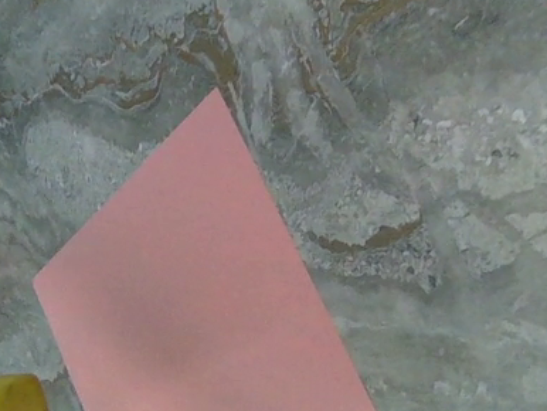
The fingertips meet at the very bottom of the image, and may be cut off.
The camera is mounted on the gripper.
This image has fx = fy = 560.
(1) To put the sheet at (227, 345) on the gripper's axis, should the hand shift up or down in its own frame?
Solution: down
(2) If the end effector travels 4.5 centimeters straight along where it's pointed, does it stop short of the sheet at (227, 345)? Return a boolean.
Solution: true
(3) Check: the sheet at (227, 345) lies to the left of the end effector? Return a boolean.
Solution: true
